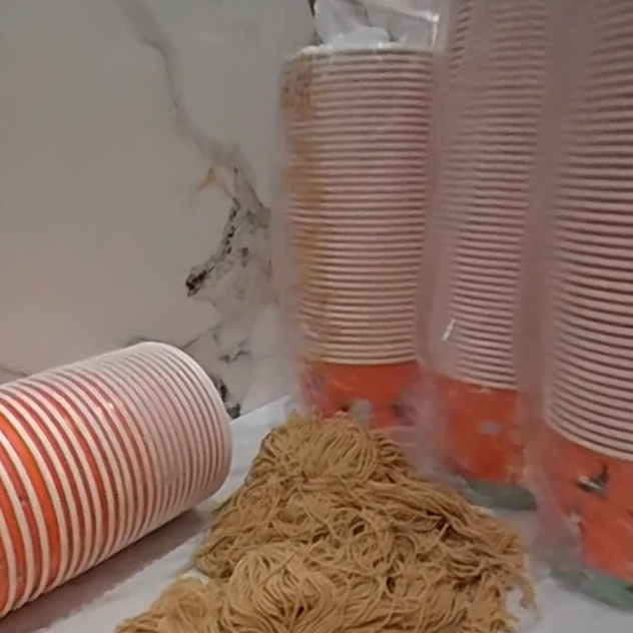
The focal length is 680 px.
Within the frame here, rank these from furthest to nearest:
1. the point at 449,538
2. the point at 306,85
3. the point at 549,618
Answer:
the point at 306,85 → the point at 449,538 → the point at 549,618

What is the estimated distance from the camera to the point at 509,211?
22.50 inches

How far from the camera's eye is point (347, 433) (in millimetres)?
606

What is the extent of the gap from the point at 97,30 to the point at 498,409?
0.539m

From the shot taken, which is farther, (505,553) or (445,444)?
(445,444)

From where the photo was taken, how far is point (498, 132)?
578 mm

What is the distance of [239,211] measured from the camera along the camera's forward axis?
2.757ft

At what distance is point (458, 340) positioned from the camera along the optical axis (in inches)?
25.22

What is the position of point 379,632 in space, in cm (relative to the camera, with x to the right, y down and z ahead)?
(4.2, 21.1, 45.1)

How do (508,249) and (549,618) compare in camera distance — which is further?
(508,249)

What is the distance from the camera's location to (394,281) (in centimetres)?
67.2

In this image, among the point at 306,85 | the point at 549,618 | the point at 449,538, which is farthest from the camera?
the point at 306,85

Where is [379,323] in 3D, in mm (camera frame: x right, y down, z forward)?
(63, 7, 686)

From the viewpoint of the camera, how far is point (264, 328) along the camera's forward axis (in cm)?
88.0

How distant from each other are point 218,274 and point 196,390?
0.806 ft

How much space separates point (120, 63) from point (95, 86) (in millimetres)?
35

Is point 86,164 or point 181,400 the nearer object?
point 181,400

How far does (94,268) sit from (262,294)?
0.216m

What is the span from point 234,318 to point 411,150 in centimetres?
33.1

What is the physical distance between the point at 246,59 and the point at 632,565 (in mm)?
687

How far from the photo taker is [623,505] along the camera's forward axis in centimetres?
50.0

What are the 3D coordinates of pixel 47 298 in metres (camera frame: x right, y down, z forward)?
(-0.288, -0.019, 0.724)

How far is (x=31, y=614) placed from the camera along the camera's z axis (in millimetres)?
515
